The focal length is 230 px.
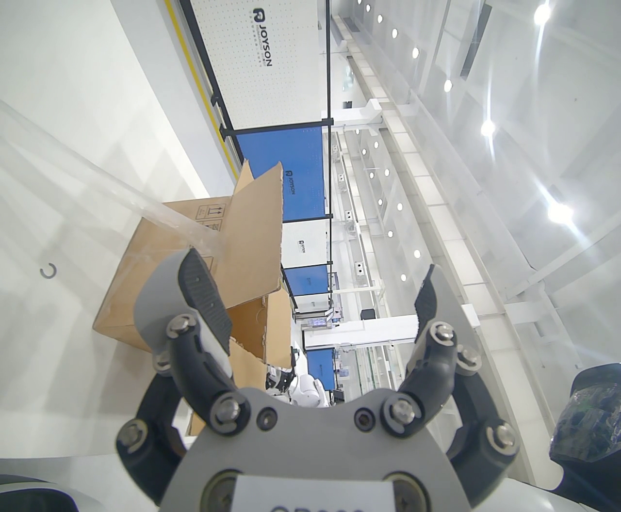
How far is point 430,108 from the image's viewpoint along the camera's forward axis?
5313 millimetres

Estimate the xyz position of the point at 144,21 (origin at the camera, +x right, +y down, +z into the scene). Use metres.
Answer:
(-1.064, -1.446, 1.279)

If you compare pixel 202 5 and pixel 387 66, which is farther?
pixel 387 66

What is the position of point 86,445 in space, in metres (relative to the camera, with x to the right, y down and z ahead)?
(-0.281, 0.231, 0.252)

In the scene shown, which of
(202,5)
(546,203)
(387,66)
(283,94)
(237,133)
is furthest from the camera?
(387,66)

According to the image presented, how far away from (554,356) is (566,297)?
98.4 centimetres

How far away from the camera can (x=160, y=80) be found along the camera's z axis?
4.782 ft

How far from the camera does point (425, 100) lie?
5387mm

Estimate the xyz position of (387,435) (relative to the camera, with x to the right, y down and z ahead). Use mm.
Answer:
(18, 45, 56)

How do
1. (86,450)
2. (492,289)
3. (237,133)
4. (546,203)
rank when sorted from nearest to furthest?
(86,450) → (237,133) → (546,203) → (492,289)

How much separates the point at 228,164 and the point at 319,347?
19.454ft

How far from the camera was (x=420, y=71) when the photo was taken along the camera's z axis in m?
5.242

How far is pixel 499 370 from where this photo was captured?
3746 mm

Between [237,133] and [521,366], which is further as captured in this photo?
[521,366]

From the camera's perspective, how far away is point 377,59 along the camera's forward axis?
22.277 ft

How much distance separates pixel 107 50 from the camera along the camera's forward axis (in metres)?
0.333

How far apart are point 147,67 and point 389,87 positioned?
7.047 m

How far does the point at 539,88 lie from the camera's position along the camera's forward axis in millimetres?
2903

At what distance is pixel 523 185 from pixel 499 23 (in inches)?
104.26

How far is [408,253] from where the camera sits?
19.987ft

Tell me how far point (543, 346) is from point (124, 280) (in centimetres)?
529.4

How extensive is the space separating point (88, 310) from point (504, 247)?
204.48 inches

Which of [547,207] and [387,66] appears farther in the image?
[387,66]
